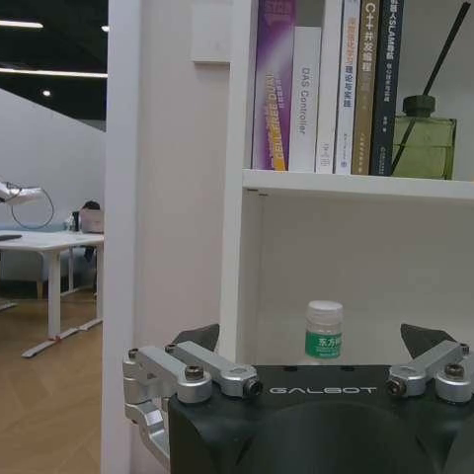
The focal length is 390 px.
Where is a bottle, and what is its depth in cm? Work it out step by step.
Pixel: (323, 335)
Endpoints: (306, 331), (340, 333)
Span in pixels = √((340 − 306)² + (333 − 331)²) = 34 px
Real span ≈ 3.8 cm
Distance from the camera = focal length × real span ÷ span in pixels = 390 × 3.8 ÷ 34 = 43.6 cm
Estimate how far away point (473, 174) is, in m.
0.625
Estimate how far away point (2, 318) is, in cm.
315.2
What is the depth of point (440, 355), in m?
0.169
